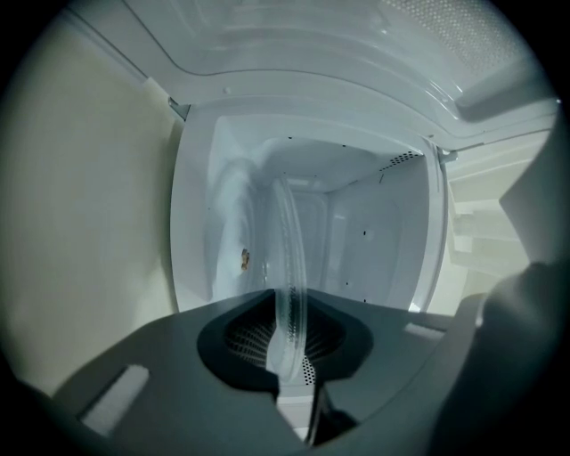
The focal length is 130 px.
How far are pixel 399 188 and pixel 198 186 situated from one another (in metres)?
0.176

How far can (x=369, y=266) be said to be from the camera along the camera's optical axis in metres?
0.181

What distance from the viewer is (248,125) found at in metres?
0.082

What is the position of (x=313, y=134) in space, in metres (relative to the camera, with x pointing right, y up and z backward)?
(0.024, 0.071, -0.091)

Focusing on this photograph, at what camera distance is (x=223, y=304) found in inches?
2.75

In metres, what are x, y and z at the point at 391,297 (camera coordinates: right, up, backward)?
(0.115, -0.076, -0.110)

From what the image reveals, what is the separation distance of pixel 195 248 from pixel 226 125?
0.284ft

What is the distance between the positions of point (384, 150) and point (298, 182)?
0.641 feet

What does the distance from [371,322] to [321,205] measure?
301mm

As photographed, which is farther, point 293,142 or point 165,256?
point 293,142

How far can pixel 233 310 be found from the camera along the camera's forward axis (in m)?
0.064

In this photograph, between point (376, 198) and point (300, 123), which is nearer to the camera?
point (300, 123)

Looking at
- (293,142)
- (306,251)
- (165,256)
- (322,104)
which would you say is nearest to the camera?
(322,104)

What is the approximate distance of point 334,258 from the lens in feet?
0.990

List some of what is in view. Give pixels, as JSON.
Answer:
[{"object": "turntable plate", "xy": [287, 240]}]

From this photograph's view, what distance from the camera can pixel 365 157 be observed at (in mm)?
128

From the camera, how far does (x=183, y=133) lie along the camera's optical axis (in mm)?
70

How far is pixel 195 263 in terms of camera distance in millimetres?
78
